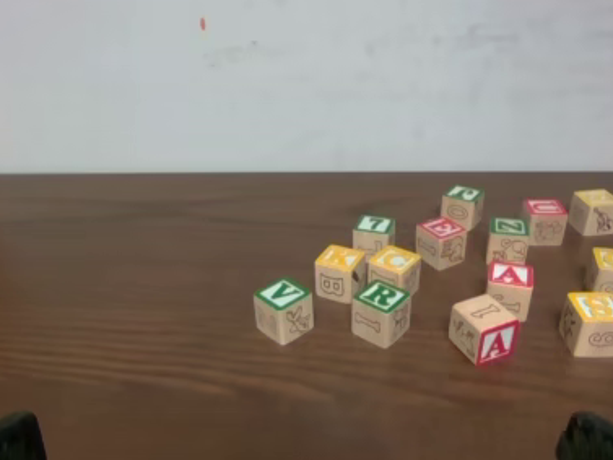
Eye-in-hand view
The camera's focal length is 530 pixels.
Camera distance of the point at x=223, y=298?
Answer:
It's about 41.2 centimeters away.
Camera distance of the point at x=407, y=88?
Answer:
It's about 57.4 centimeters away.
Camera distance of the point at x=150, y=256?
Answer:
It's about 47.8 centimeters away.
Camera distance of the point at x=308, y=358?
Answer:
It's about 34.8 centimeters away.
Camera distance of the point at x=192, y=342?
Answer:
It's about 36.8 centimeters away.
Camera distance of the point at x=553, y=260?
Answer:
It's about 43.6 centimeters away.
